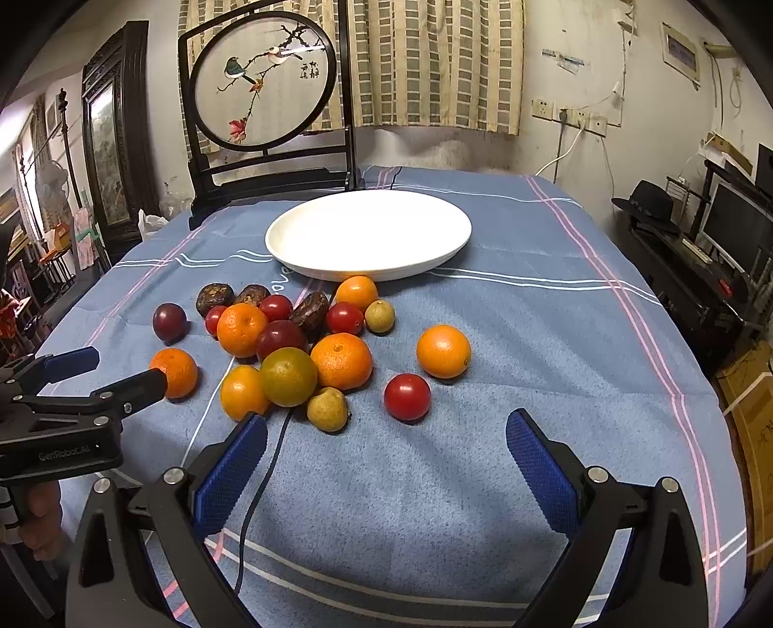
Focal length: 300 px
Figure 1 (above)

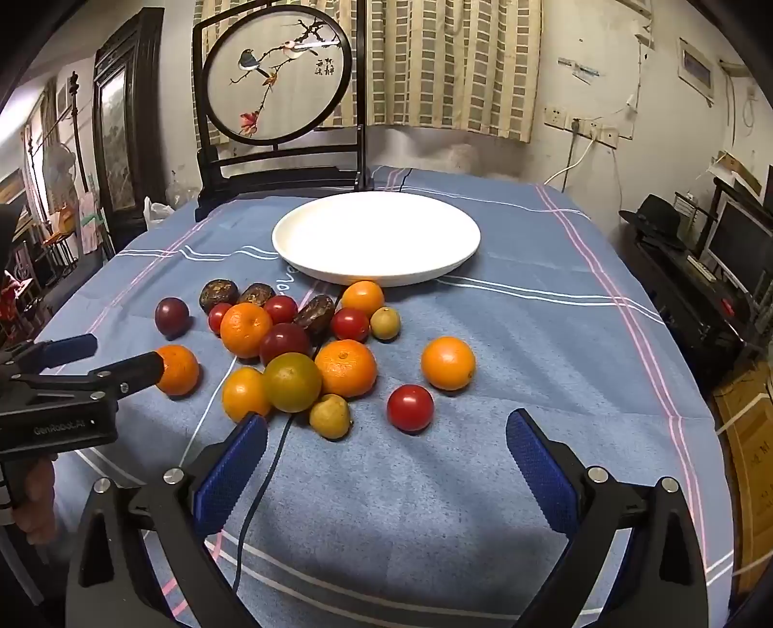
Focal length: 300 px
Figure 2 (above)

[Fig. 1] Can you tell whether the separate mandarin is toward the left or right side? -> left
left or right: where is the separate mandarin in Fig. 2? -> left
